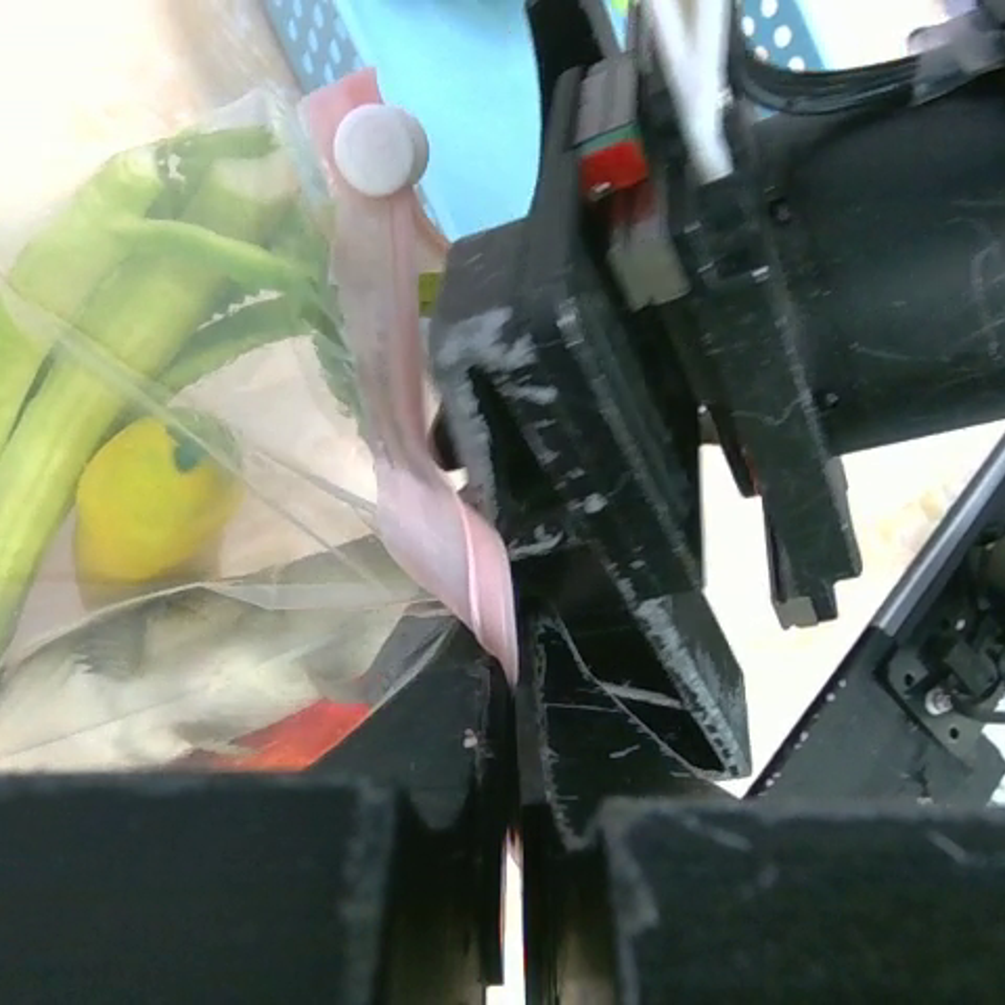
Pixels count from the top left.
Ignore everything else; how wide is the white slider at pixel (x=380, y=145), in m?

Best guess: 0.017 m.

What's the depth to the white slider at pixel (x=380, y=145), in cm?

Its depth is about 16.3 cm.

